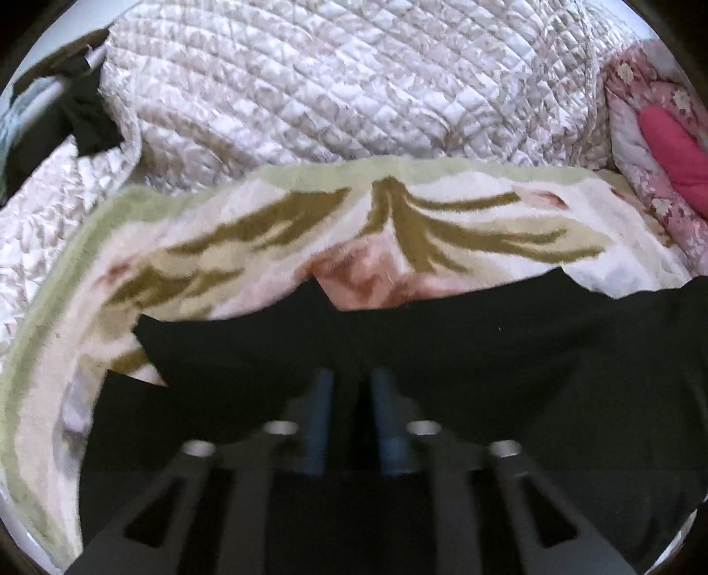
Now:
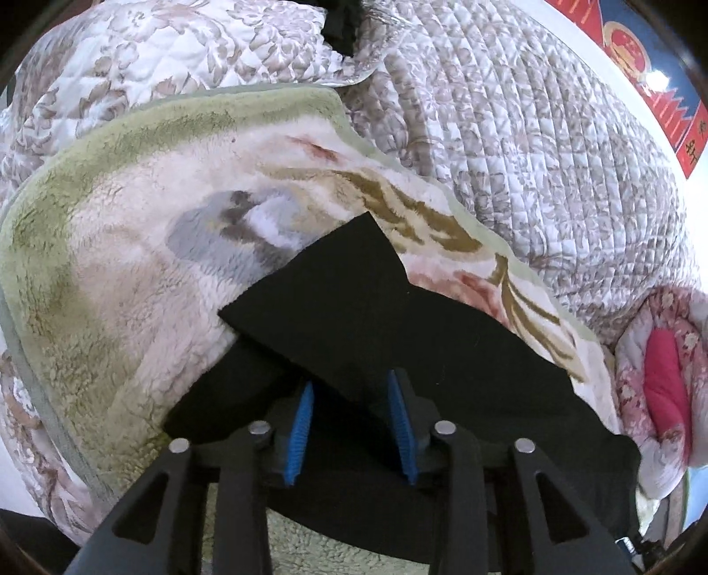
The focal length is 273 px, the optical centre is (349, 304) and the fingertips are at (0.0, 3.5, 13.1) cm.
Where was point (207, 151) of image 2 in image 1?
[46, 363]
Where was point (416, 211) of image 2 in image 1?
[215, 243]
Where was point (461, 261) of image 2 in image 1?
[312, 242]
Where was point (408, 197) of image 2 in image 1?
[195, 240]
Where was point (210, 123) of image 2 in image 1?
[34, 344]
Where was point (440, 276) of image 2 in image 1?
[276, 292]
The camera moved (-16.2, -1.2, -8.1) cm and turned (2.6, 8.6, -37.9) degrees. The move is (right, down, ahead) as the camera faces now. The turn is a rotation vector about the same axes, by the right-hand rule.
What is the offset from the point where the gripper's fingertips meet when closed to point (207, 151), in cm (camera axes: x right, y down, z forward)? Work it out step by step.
In image 1: (46, 363)
Lens distortion: too large to triangulate
Estimated depth ≈ 16.2 cm
Right of the camera ≈ -10.8 cm
Down from the camera ≈ -11.6 cm
From the fingertips = (right, down, depth) - fingertips = (-10.8, -11.6, 16.2) - (0.0, 3.5, 13.1) = (-10.8, -15.1, 3.1) cm
Between the fingers? no
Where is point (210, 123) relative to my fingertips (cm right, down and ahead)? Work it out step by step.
In image 1: (34, 344)
Lens distortion: too large to triangulate
Estimated depth ≈ 15.6 cm
Right of the camera ≈ -10.8 cm
Down from the camera ≈ -14.0 cm
From the fingertips = (right, down, depth) - fingertips = (-10.8, -14.0, 15.6) - (0.0, 3.5, 13.1) = (-10.8, -17.5, 2.5) cm
Between the fingers? no
